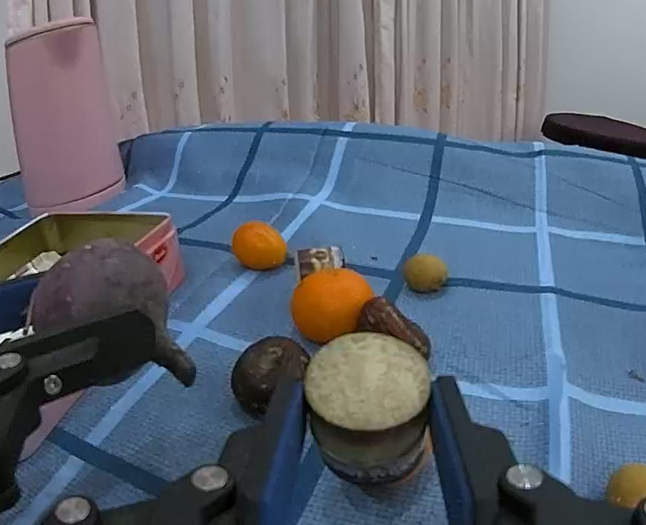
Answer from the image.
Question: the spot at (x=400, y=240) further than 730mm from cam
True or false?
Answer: false

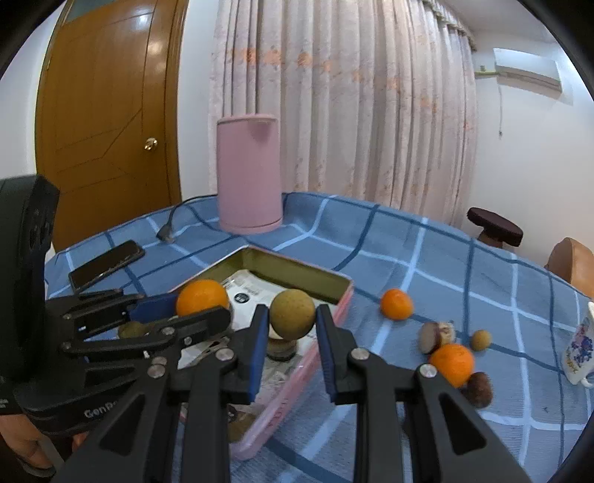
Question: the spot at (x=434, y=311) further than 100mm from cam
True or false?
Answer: true

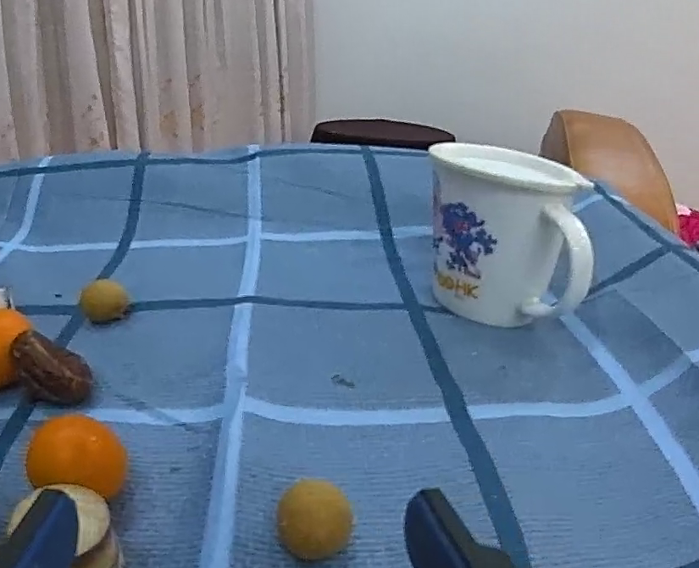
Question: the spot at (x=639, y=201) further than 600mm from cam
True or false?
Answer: true

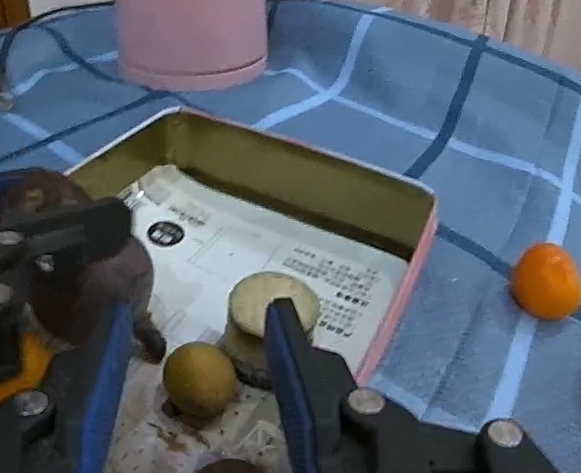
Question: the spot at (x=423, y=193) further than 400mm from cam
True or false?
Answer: false

